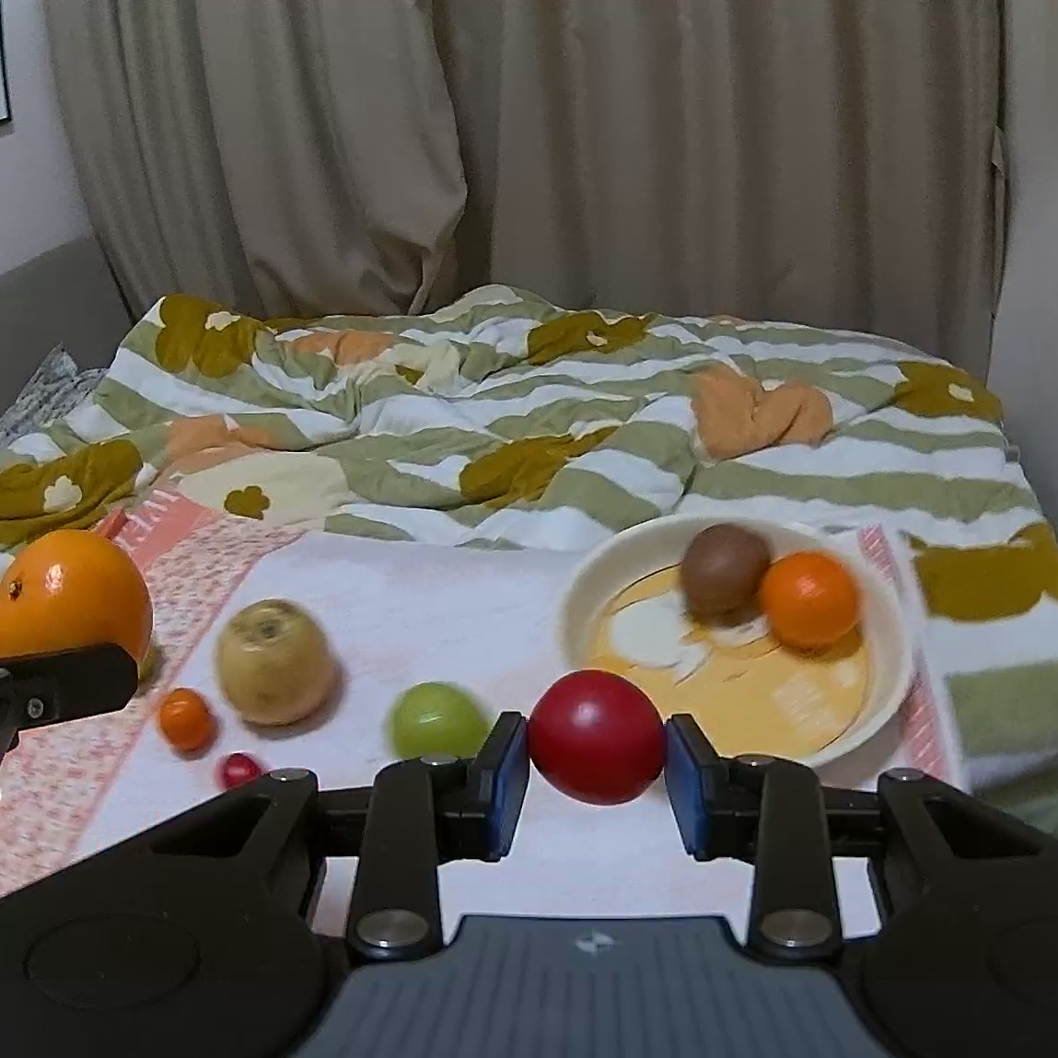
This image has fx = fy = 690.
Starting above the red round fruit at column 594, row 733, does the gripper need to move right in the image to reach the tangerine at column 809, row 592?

yes

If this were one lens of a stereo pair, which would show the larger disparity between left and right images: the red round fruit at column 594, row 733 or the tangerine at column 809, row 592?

the red round fruit

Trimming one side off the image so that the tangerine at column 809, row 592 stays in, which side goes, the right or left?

left

